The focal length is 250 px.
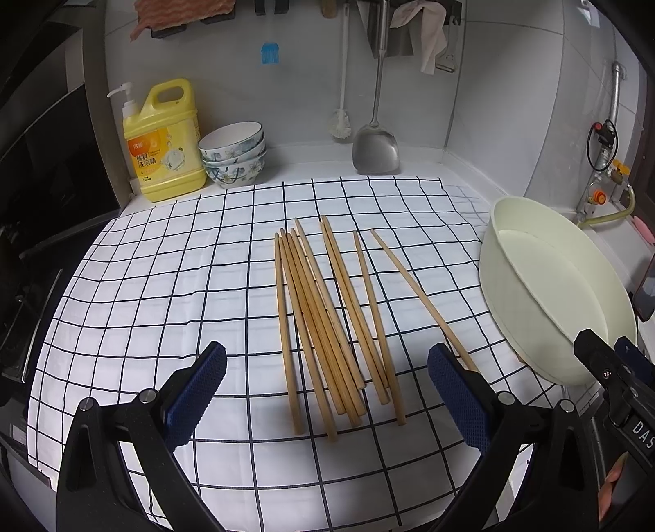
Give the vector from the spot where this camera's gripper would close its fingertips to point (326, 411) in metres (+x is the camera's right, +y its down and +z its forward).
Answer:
(0.000, 0.072, 0.043)

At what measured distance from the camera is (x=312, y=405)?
0.581ft

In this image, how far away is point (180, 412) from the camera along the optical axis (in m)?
0.062

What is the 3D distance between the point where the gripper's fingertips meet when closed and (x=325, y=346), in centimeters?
8.5

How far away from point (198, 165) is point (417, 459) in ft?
1.626

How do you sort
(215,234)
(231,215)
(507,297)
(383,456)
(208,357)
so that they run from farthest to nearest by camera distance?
(231,215) > (215,234) > (507,297) > (383,456) > (208,357)

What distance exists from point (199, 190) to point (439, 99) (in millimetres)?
545

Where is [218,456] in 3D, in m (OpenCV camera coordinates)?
(-0.082, 0.138, 0.139)

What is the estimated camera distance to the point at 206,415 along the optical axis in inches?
6.34

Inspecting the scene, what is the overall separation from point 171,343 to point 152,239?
0.194 metres

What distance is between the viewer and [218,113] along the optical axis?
369 mm

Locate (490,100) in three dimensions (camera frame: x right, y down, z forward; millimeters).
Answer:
(327, -347, 333)

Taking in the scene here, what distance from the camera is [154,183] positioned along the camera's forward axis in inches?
13.83

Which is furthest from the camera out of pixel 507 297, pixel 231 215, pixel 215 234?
pixel 231 215

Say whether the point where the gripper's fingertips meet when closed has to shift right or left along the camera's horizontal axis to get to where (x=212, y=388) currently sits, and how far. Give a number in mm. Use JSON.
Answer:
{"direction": "left", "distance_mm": 47}

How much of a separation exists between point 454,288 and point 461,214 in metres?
0.176

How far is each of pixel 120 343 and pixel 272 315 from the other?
17.8 centimetres

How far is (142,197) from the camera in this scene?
40.5 cm

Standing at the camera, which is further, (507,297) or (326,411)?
(507,297)

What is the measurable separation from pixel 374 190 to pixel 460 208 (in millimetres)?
156

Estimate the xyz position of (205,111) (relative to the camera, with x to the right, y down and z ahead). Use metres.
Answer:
(-0.229, -0.303, 0.357)

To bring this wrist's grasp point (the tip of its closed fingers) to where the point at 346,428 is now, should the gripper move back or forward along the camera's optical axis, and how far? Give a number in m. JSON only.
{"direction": "forward", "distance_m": 0.033}

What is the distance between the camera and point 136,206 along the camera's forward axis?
38.1 centimetres

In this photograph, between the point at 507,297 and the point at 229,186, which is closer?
the point at 507,297

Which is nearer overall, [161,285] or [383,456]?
[383,456]

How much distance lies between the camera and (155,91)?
0.253 metres

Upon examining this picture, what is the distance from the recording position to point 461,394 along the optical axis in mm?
73
